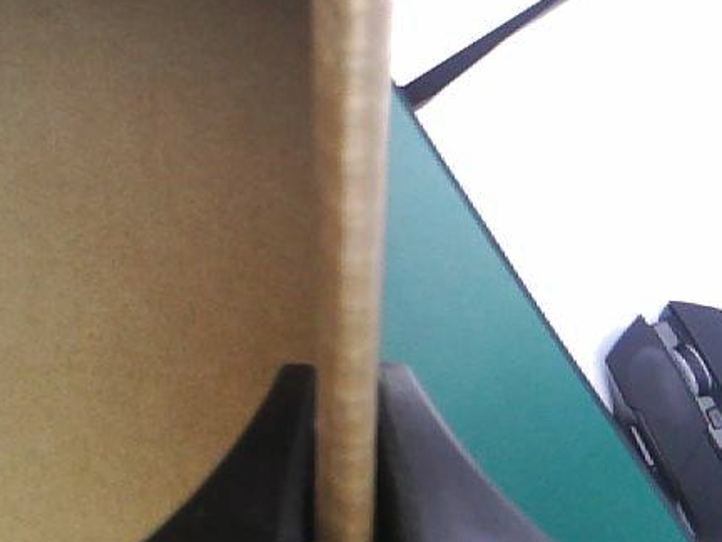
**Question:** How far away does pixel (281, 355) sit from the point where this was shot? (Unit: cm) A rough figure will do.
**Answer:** 18

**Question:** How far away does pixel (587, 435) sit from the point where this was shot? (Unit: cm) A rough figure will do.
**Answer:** 29

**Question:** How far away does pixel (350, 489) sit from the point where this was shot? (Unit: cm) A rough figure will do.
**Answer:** 9

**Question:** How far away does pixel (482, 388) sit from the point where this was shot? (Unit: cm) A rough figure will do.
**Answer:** 28

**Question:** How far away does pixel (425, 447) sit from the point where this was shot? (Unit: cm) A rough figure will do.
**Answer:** 10

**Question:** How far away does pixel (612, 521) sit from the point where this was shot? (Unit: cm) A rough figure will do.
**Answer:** 29

